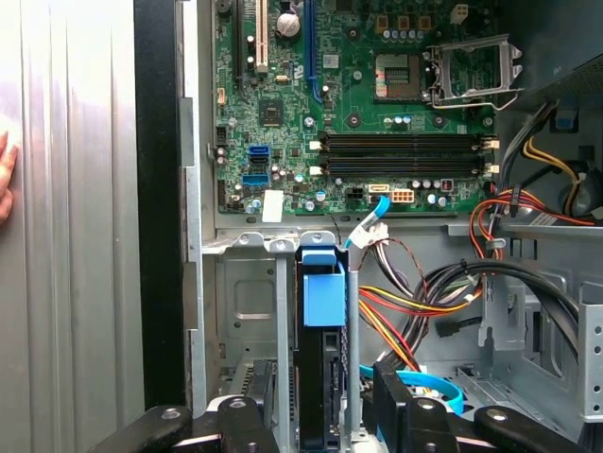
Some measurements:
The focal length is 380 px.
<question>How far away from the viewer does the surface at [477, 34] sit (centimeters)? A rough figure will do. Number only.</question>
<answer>32</answer>
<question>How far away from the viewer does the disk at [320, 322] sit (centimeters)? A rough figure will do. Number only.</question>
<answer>19</answer>
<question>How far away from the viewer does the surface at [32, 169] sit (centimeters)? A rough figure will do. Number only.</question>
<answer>34</answer>
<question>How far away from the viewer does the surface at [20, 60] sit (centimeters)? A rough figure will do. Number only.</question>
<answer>34</answer>
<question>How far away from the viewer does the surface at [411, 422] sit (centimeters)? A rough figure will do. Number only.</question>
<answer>9</answer>
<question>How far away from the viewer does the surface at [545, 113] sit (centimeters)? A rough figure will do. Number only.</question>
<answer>31</answer>
